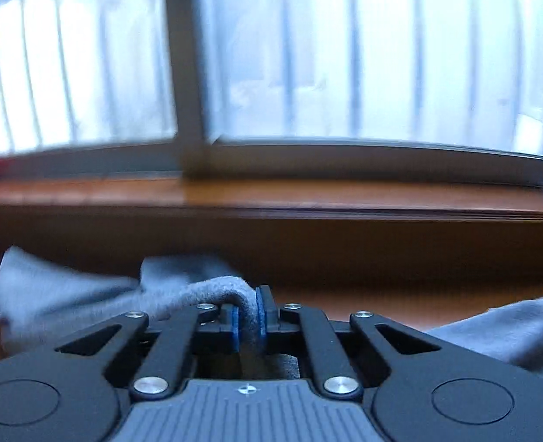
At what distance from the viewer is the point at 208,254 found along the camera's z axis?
1.195 ft

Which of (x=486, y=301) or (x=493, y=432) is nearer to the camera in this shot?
(x=493, y=432)

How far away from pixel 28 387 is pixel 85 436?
21mm

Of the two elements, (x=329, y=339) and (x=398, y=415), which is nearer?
(x=398, y=415)

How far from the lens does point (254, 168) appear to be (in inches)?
17.18

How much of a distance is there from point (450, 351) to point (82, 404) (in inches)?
3.35

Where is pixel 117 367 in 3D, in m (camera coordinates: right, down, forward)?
(-0.037, 0.035, 0.065)

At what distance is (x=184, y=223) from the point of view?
359 mm

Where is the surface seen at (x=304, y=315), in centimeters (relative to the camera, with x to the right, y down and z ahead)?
(1.0, 2.8, 9.4)

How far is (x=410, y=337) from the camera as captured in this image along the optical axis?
8.0cm

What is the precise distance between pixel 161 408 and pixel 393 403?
0.149 feet

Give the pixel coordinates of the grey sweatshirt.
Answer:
[70,297]

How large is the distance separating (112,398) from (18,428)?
0.071 feet

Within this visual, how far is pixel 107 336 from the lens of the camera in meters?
0.08

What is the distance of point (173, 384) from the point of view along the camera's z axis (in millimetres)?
59

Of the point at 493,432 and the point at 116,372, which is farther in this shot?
the point at 116,372

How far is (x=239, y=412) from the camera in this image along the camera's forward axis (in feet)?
0.17

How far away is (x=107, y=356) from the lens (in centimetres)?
6.5
